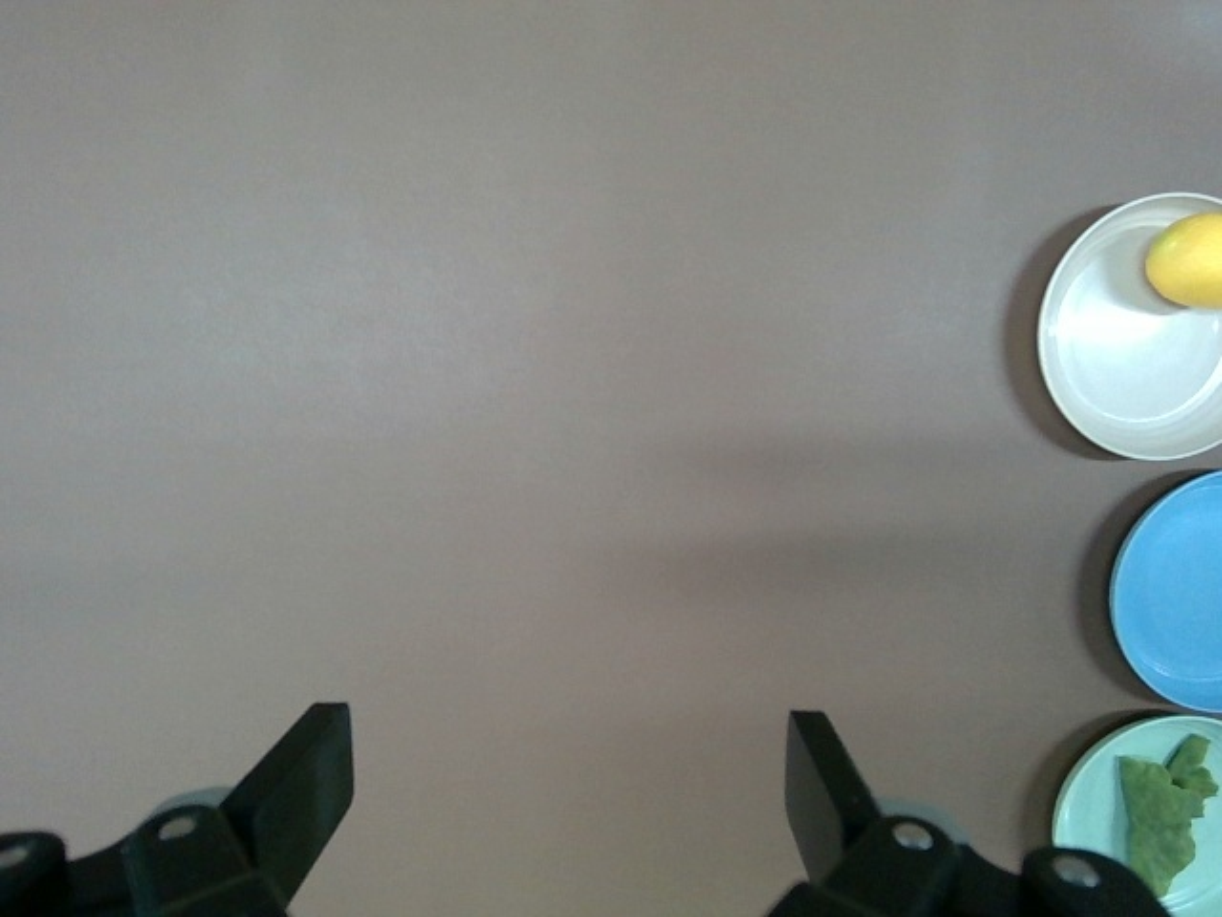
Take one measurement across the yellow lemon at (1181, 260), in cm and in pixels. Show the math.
True size: about 6.2 cm
Edge pixels: (1181, 218), (1181, 306)
Apparent size = 306 - 218 = 88 px
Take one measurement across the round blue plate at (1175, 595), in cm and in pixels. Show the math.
True size: about 16.7 cm
Edge pixels: (1164, 493), (1164, 698)
Apparent size = 698 - 493 = 205 px
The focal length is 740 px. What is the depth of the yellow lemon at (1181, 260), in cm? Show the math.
Distance from the camera = focal length * true size / apparent size = 740 * 6.2 / 88 = 52.1 cm
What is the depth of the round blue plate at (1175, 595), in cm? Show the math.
Distance from the camera = focal length * true size / apparent size = 740 * 16.7 / 205 = 60.3 cm
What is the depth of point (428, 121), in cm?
53.0
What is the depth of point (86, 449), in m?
0.545
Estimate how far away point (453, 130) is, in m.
0.531
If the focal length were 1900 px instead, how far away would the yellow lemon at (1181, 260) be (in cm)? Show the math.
Distance from the camera = focal length * true size / apparent size = 1900 * 6.2 / 88 = 133.9 cm
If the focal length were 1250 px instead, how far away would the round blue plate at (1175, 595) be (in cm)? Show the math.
Distance from the camera = focal length * true size / apparent size = 1250 * 16.7 / 205 = 101.8 cm
